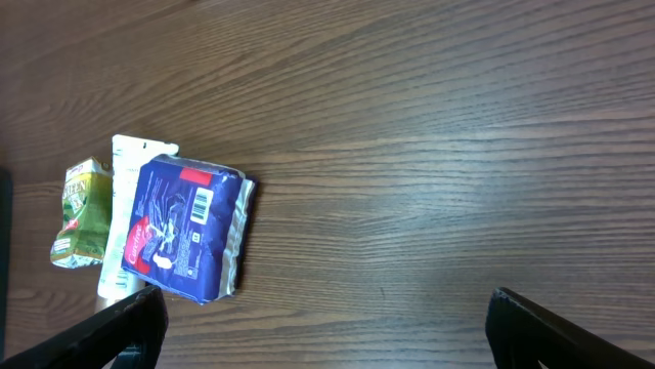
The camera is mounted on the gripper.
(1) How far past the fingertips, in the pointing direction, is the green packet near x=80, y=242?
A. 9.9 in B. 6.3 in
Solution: A.
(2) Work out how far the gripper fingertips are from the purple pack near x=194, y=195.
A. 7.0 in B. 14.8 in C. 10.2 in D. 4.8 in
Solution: C.
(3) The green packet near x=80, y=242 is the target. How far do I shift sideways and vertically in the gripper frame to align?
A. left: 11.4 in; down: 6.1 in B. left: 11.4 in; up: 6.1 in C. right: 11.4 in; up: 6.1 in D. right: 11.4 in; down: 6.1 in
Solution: A.
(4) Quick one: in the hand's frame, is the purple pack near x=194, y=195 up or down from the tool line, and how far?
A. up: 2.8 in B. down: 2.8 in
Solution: B.
